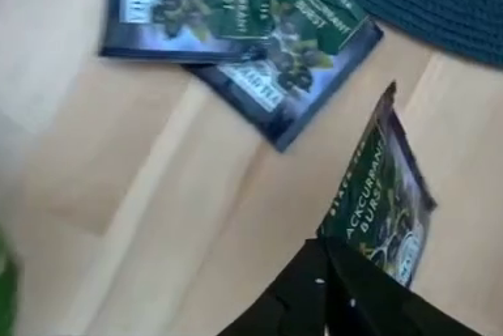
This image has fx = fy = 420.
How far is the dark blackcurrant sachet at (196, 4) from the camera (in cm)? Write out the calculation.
Actual size ≈ 7.2 cm
Edge pixels: (108, 2), (269, 6)
Size in pixels = √((269 - 108)² + (6 - 2)²) = 161 px
Distance = focal length · actual size / size in pixels = 420 · 7.2 / 161 = 18.8 cm
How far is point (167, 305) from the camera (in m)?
0.193
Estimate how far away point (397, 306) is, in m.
0.070
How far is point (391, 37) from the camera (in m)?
0.204
